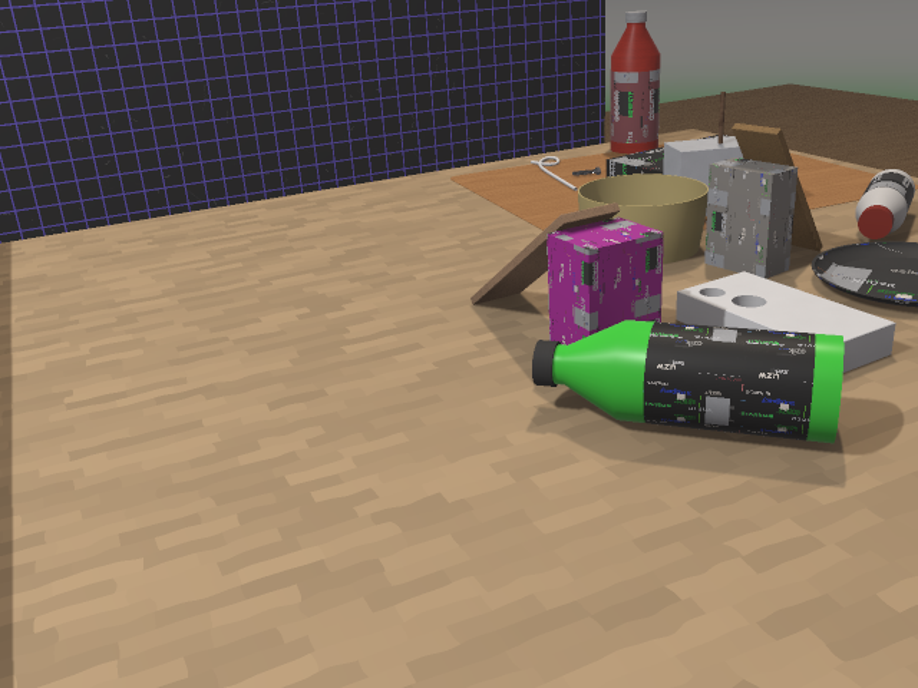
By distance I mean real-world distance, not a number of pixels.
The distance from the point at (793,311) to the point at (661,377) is 18 cm.
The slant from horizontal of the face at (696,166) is 90°.
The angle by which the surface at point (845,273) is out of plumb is 90°.
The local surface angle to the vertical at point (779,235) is 0°.
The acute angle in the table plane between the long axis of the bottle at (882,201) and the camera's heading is 31°.
